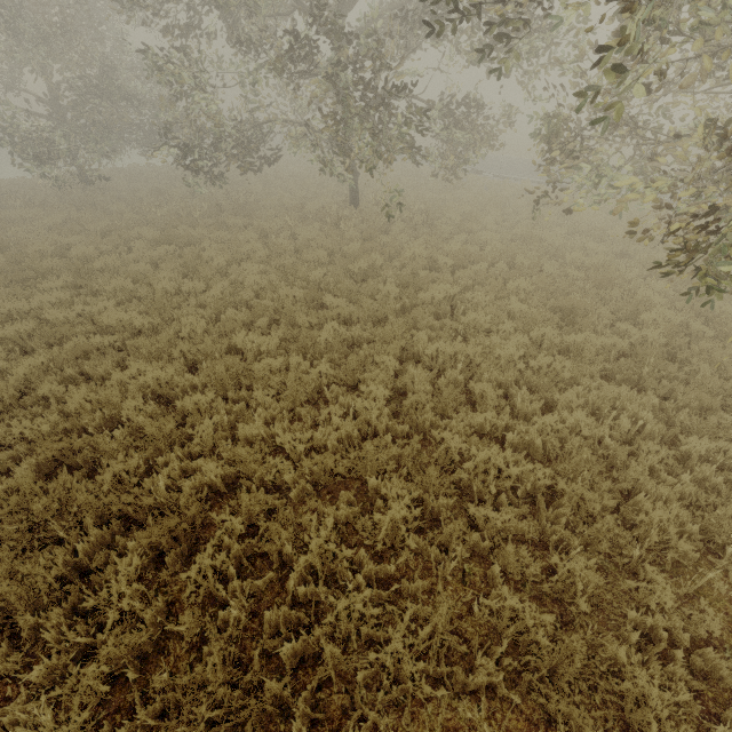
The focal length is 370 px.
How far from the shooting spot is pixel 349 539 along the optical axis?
4.37m

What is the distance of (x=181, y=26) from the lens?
10594 millimetres

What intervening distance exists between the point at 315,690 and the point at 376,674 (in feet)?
1.86

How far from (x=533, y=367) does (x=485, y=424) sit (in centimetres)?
186

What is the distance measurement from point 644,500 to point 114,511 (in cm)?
622

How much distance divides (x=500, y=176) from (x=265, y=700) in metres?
25.3

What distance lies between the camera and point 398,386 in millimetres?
6324

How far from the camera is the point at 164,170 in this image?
24.6 metres

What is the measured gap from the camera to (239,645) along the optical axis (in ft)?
11.7

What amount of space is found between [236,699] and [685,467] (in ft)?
19.5

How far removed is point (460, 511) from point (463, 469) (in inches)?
23.7

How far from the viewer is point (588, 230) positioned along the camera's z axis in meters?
12.4

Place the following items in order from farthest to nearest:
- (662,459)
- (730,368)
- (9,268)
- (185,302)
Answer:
(9,268)
(185,302)
(730,368)
(662,459)

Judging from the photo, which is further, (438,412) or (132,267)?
(132,267)

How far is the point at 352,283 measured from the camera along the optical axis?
32.7 feet

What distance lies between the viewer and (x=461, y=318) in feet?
25.1

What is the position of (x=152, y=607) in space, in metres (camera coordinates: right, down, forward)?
(-2.04, 2.31, 3.49)

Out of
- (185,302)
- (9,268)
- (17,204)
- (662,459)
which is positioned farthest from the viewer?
(17,204)

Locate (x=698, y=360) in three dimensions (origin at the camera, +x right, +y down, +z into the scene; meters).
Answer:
(6.17, -0.10, 6.79)

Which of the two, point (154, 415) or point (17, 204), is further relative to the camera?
point (17, 204)

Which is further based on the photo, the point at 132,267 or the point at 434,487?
the point at 132,267

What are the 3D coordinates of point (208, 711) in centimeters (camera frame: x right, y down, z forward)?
(-125, 274, 290)

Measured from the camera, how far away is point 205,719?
9.42 ft
